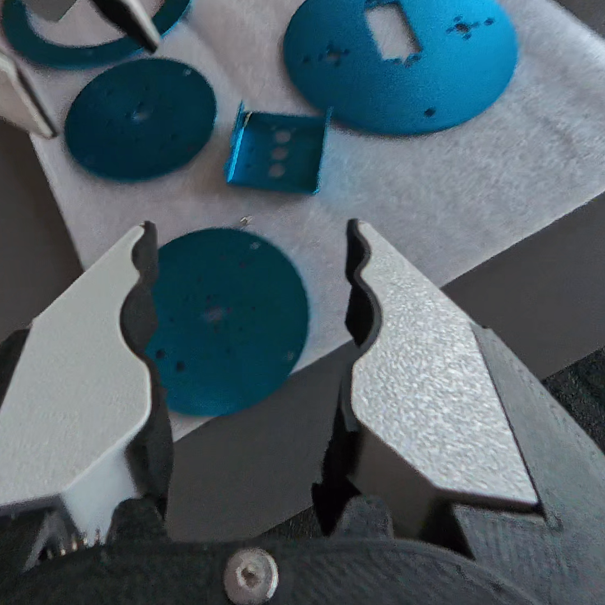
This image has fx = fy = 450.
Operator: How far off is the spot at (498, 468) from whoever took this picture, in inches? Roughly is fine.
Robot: Roughly 3 inches.
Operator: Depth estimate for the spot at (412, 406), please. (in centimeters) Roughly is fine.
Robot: Roughly 8 centimeters.
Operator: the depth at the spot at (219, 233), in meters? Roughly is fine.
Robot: Roughly 0.20 meters.
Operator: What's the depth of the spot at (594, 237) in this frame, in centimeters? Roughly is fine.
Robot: Roughly 20 centimeters.
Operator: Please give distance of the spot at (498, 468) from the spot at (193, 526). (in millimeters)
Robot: Roughly 129 millimeters.
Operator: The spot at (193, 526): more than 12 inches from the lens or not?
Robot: No.
